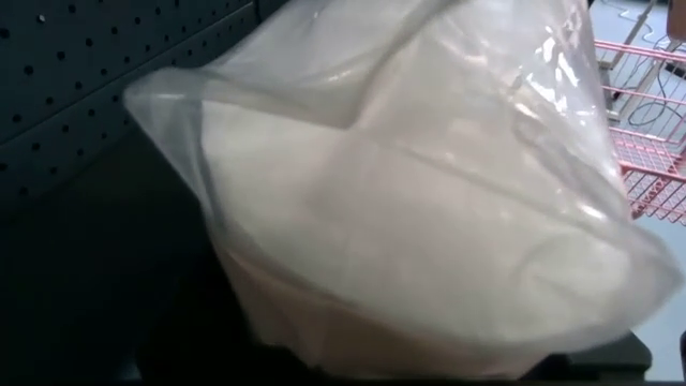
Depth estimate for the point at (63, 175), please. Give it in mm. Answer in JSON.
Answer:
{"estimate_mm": 298}
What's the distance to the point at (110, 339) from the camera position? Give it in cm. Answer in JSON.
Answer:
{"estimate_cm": 22.7}
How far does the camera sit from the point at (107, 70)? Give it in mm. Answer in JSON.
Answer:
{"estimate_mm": 309}
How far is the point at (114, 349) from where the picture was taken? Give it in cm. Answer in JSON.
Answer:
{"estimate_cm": 22.4}
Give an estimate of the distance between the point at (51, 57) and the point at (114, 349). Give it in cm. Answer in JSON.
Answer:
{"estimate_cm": 22.2}
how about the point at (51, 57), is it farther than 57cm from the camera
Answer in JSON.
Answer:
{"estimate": false}
